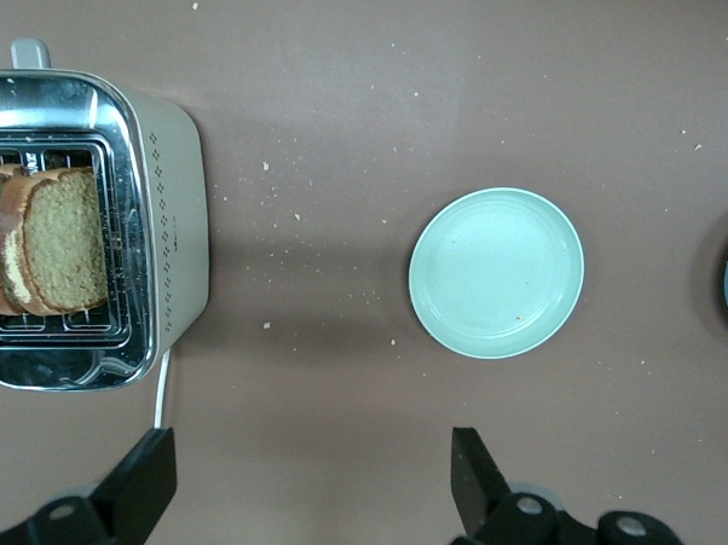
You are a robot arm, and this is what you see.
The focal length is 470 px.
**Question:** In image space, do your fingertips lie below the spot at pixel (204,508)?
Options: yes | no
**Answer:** no

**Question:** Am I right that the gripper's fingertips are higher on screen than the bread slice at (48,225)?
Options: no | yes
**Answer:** no

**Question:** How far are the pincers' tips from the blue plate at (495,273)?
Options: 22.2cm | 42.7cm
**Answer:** 42.7cm

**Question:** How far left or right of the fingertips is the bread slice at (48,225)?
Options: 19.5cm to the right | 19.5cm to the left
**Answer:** 19.5cm to the left

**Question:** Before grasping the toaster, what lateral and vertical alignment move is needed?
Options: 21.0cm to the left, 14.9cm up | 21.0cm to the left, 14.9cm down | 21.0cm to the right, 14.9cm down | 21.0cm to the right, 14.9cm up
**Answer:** 21.0cm to the left, 14.9cm up

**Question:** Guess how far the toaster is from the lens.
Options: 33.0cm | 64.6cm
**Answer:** 33.0cm

